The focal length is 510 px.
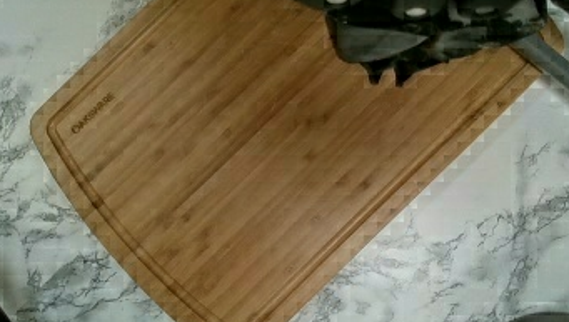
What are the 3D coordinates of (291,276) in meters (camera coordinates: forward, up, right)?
(0.435, -0.097, 0.006)

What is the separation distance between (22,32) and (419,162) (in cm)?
38.5

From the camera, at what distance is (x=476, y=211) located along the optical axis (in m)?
0.440

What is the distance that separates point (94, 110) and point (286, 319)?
252 millimetres

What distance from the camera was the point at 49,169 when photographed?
0.471 metres

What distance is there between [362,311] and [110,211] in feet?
0.775

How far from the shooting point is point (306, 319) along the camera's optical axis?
1.461ft

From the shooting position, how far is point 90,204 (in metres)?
0.462

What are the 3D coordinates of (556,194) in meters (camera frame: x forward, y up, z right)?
(0.433, -0.028, 0.231)

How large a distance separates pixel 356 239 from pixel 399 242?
0.137 ft

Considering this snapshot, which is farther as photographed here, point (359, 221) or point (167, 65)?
point (167, 65)

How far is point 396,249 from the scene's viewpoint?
1.460 ft

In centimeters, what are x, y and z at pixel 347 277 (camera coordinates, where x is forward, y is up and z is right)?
(44.6, -10.2, 5.5)

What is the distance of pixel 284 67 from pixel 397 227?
17.2 cm

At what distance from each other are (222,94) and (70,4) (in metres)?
0.172

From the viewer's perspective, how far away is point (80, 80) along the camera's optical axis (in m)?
0.477

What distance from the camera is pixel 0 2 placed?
500mm

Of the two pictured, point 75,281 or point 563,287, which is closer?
point 563,287

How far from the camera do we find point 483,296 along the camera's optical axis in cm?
43.0

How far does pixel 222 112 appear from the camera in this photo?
45.5 centimetres
